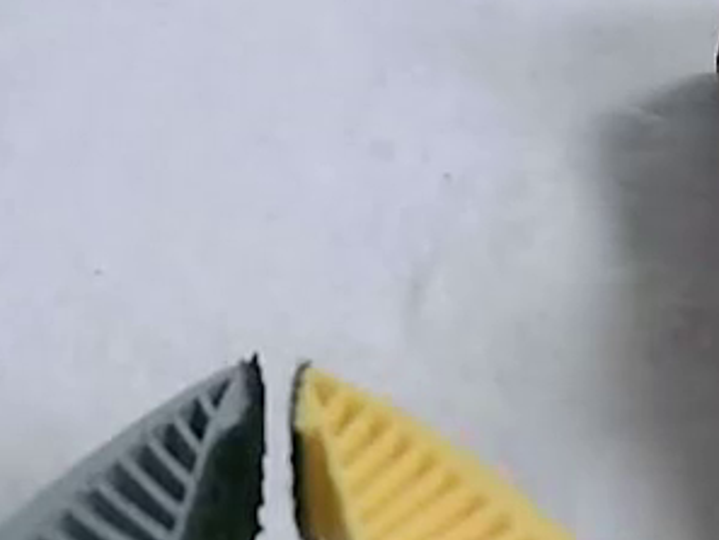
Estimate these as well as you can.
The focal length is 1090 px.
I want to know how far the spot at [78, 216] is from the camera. approx. 28.5 centimetres
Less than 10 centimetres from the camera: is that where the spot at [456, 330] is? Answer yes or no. no
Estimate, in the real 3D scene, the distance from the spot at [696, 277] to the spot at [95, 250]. approx. 14.8 centimetres
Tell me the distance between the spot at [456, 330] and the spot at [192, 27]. approx. 13.1 centimetres
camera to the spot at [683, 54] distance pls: approx. 30.1 centimetres
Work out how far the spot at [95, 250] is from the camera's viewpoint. approx. 27.8 centimetres
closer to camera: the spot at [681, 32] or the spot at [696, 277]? the spot at [696, 277]
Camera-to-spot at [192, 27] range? approx. 32.3 centimetres
